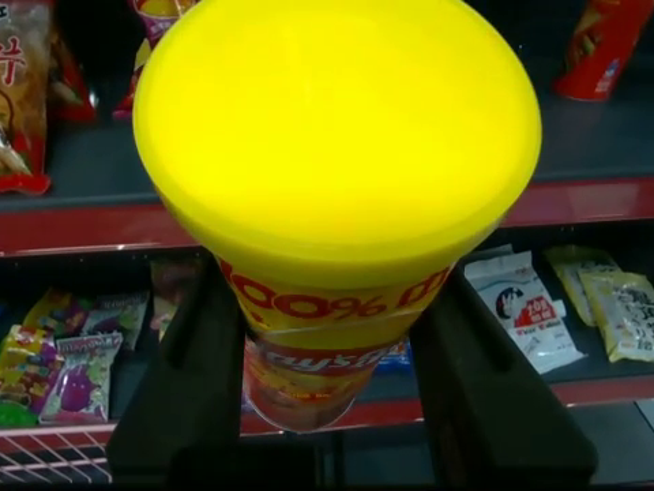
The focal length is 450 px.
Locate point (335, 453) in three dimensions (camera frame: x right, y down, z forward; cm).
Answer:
(2.0, 48.4, 101.4)

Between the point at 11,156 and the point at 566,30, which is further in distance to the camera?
the point at 566,30

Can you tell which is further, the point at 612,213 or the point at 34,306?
the point at 34,306

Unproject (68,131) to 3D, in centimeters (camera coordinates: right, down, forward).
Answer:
(-29.3, -12.9, 47.7)

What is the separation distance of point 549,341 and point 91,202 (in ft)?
2.422

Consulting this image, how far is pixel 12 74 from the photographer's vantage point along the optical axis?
40.2 centimetres

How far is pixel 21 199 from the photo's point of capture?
377 mm

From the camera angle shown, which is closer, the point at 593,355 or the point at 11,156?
the point at 11,156

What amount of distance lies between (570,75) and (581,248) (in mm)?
488

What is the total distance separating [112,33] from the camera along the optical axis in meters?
0.561

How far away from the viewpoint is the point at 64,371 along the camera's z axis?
679mm

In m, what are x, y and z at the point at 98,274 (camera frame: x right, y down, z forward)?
(-0.462, 0.060, 0.853)

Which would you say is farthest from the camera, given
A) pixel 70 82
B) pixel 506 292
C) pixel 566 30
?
pixel 506 292

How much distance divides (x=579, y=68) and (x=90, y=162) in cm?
56.8

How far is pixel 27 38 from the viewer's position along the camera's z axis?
42.1 centimetres

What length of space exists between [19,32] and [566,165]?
0.557 m

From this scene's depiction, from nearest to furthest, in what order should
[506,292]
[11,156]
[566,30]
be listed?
[11,156]
[566,30]
[506,292]

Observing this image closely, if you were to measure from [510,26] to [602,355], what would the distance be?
1.839 ft

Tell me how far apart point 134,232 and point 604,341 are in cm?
80.2

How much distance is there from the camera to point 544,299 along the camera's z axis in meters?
0.810

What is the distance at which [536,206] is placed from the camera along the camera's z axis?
16.94 inches

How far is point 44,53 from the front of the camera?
1.456 feet

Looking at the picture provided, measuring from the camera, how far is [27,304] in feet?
2.639
